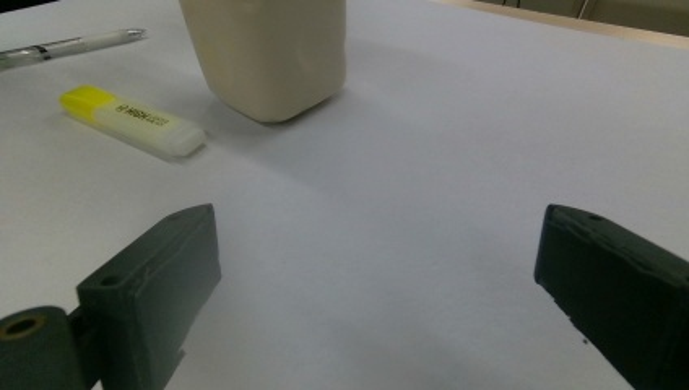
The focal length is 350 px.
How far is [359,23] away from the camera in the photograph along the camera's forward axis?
0.356m

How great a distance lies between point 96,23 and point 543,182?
1.519ft

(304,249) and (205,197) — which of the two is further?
(205,197)

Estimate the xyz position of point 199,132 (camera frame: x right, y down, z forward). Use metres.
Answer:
(-0.087, -0.037, 0.212)

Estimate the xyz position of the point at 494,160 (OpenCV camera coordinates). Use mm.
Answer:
(86, -20, 200)

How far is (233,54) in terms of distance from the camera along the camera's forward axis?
19.6 centimetres

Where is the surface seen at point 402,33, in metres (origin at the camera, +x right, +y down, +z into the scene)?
(0.055, -0.153, 0.335)

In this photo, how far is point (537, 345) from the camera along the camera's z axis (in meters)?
0.127

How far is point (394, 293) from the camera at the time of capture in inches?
5.68

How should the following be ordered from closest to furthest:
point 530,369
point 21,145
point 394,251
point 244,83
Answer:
1. point 530,369
2. point 394,251
3. point 244,83
4. point 21,145

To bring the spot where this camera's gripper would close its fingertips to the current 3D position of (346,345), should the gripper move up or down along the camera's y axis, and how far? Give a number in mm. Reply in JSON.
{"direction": "down", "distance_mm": 49}

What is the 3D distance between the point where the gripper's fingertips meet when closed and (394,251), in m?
0.052

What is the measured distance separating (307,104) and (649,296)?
0.656 feet

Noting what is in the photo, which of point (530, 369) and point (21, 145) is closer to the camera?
point (530, 369)

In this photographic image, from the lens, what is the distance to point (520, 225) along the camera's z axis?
0.547 ft

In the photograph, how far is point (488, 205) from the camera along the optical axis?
0.176 meters

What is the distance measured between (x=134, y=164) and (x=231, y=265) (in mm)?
104

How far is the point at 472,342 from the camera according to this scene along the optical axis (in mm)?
129

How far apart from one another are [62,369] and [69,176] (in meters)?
0.197

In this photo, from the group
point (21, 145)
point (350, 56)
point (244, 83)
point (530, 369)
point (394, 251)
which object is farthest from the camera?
point (350, 56)

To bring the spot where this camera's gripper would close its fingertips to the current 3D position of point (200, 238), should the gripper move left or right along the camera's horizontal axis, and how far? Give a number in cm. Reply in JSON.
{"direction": "left", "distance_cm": 4.1}

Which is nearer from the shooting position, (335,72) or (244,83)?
(244,83)

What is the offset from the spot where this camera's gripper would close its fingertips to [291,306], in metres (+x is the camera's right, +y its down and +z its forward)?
(-0.030, 0.038, 0.029)

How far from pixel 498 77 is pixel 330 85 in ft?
0.435

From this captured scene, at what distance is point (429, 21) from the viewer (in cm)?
35.5

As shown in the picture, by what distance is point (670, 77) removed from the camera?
26.2 cm

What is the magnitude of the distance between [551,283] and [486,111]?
18.0 cm
